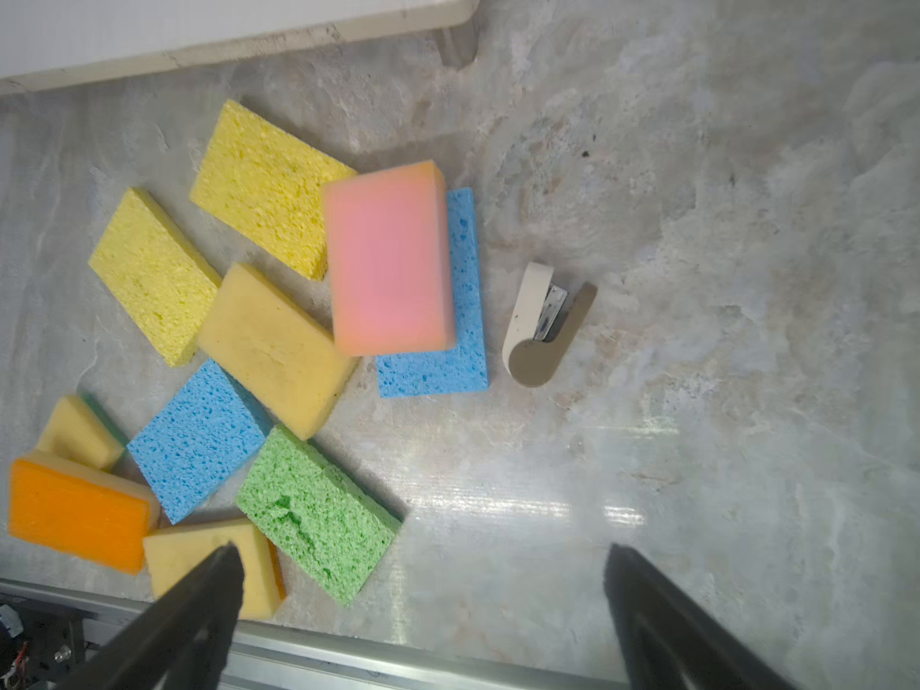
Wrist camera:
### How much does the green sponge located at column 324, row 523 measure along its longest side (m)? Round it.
0.12 metres.

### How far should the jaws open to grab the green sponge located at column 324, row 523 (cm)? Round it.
8 centimetres.

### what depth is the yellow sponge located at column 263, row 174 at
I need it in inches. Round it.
11 inches.

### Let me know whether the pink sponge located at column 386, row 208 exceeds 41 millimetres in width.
Yep.

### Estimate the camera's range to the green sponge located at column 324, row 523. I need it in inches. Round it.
11 inches.

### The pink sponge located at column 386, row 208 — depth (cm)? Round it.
23 centimetres.

